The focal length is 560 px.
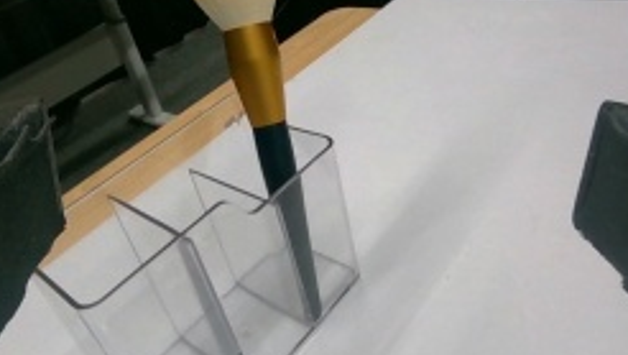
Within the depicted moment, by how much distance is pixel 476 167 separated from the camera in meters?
0.355

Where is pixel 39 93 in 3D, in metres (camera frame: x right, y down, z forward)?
(-0.856, -0.262, 1.662)

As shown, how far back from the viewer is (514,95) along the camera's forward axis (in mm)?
411

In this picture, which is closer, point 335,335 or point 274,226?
point 274,226

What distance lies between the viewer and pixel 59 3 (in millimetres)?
1710

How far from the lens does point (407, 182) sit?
14.01 inches

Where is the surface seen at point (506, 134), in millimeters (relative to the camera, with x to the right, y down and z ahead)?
(128, -29, 376)

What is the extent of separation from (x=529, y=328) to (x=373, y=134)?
7.41 inches

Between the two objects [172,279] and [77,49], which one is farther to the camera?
[77,49]

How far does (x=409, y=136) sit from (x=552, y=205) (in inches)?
4.40

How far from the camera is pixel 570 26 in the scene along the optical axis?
480 mm

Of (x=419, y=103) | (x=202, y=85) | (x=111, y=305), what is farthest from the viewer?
(x=202, y=85)

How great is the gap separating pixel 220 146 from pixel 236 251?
72 millimetres

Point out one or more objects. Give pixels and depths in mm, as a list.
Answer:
- brush (254, 80): 245 mm
- organizer (215, 300): 218 mm

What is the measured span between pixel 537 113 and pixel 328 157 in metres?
0.206

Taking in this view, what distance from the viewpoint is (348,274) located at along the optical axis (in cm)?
29.1

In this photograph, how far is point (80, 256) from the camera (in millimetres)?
220

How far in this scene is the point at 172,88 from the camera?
7.326ft
